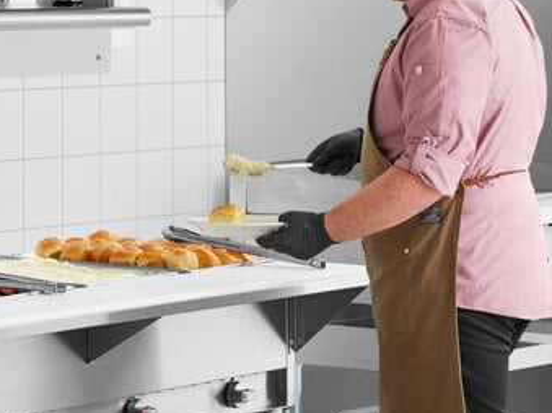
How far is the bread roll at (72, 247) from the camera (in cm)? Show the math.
Edges: (60, 249), (89, 249)
Actual size ≈ 6.5 cm
Size in pixels = 89 − 60 = 29 px
Focal length ≈ 3170 px
Depth = focal length × actual size ÷ size in pixels = 3170 × 6.5 ÷ 29 = 710.5 cm
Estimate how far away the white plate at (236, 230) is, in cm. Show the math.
Edges: (178, 225), (278, 217)
Actual size ≈ 22.0 cm
Size in pixels = √((278 − 178)² + (225 − 217)²) = 100 px
Depth = focal length × actual size ÷ size in pixels = 3170 × 22.0 ÷ 100 = 697.4 cm
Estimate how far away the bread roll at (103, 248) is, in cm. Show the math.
Edges: (91, 248), (119, 248)
Actual size ≈ 6.1 cm
Size in pixels = 119 − 91 = 28 px
Depth = focal length × actual size ÷ size in pixels = 3170 × 6.1 ÷ 28 = 690.6 cm
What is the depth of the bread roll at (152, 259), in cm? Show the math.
Edges: (133, 263), (166, 263)
Actual size ≈ 7.3 cm
Size in pixels = 166 − 133 = 33 px
Depth = focal length × actual size ÷ size in pixels = 3170 × 7.3 ÷ 33 = 701.2 cm
